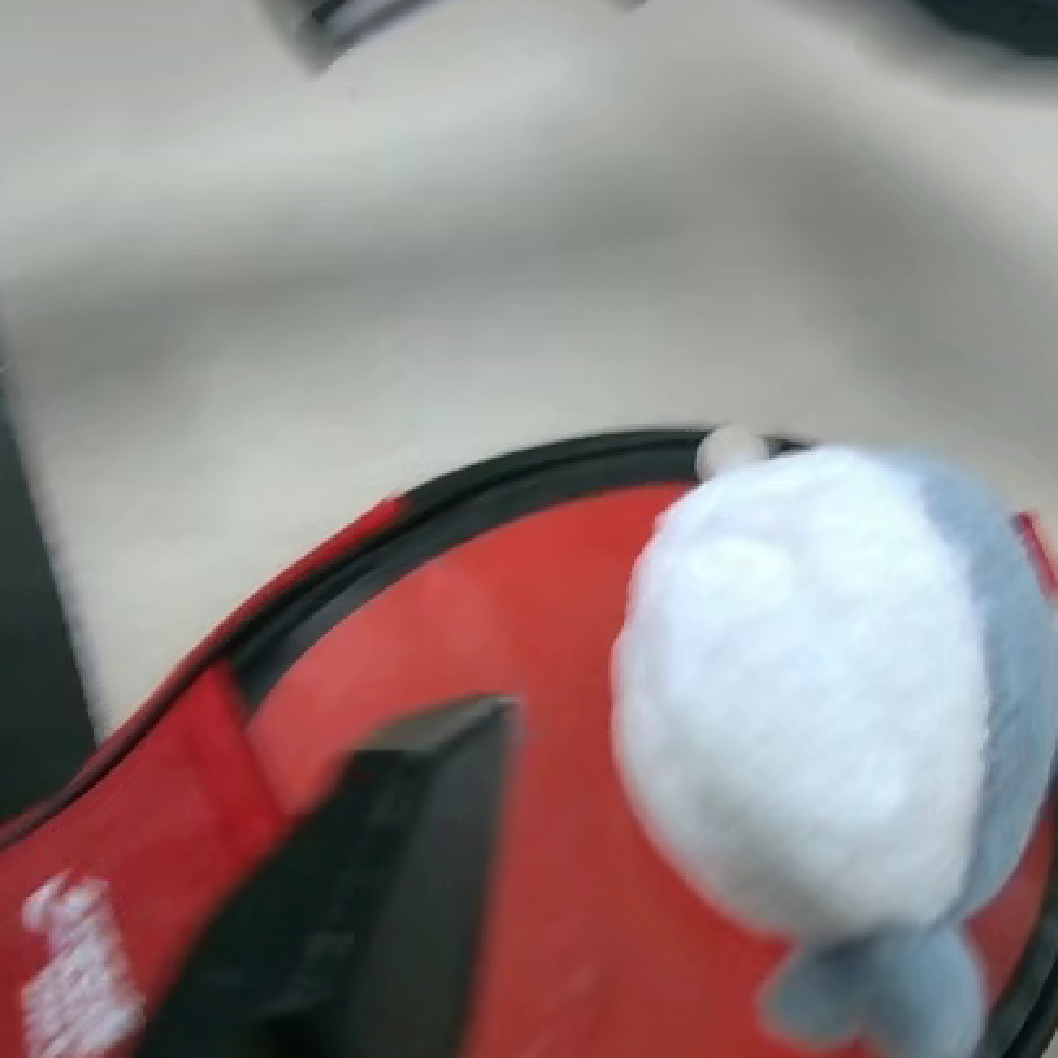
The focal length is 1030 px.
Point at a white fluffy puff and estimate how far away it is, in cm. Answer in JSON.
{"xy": [799, 669], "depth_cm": 13.7}
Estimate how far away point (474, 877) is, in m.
0.090
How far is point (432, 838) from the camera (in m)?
0.077
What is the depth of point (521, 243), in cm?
29.9
